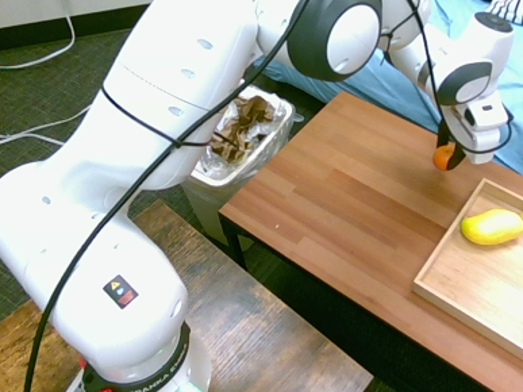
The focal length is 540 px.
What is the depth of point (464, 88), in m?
0.859
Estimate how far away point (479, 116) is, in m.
0.950
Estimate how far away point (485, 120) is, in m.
0.947
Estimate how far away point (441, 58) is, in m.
0.868
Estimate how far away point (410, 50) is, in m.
0.689
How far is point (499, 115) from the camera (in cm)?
95.7
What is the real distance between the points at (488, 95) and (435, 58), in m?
0.150
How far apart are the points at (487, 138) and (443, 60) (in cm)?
18.8
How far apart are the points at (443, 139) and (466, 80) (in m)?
0.288
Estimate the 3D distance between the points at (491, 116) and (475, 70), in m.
0.128
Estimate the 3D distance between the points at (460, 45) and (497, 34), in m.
0.062
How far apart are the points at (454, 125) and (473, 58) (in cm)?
21.5
